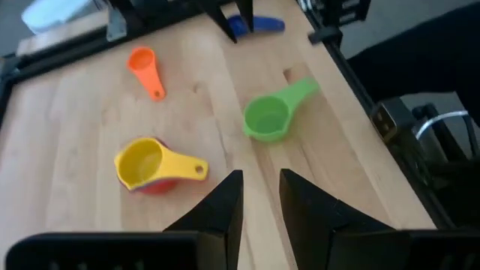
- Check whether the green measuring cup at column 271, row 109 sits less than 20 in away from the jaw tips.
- Yes.
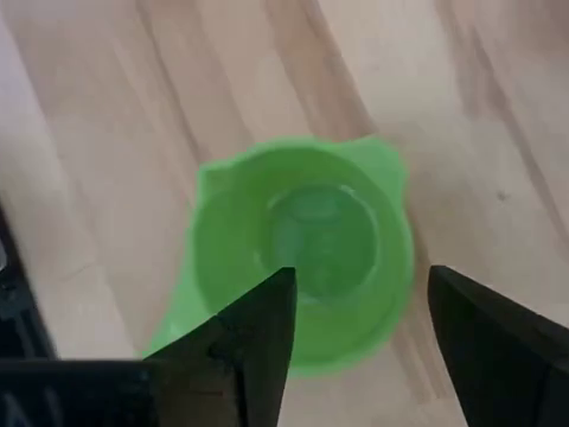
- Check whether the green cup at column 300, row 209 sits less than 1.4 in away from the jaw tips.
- No.
